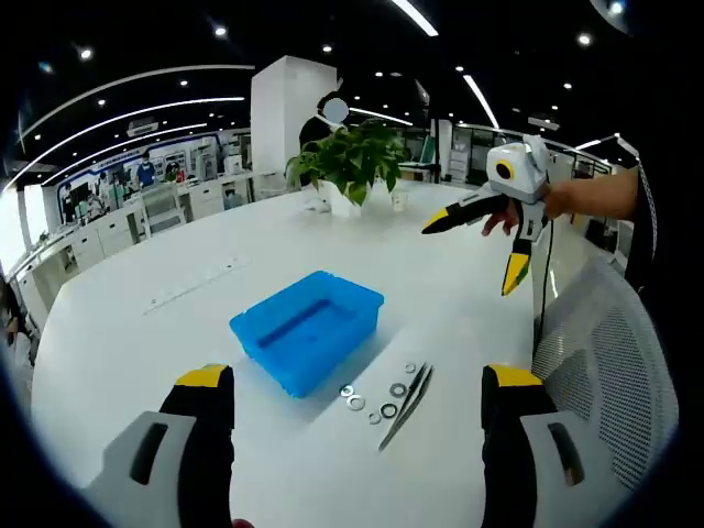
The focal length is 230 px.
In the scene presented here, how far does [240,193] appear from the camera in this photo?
3.610 m

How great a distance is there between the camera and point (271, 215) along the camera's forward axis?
847mm

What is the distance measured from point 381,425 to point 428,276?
31.5 centimetres

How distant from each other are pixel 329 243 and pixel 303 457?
1.621 ft

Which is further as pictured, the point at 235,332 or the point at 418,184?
the point at 418,184

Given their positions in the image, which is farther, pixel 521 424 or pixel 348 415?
pixel 348 415

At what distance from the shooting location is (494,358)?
25.6 centimetres

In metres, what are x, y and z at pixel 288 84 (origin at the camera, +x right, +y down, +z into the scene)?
(-0.958, -2.530, 2.438)

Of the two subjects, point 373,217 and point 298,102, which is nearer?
point 373,217

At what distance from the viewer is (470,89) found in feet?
10.662

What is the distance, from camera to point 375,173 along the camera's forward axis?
0.689 m

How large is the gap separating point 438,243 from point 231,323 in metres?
0.527

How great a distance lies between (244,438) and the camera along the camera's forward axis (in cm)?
16.3

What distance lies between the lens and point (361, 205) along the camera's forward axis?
69.8cm

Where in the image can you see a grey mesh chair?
[616,352]

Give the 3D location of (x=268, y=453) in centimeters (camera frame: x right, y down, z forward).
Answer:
(-8.3, 17.9, 15.3)

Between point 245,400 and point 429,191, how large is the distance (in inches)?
55.15

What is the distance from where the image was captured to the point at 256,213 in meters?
0.868
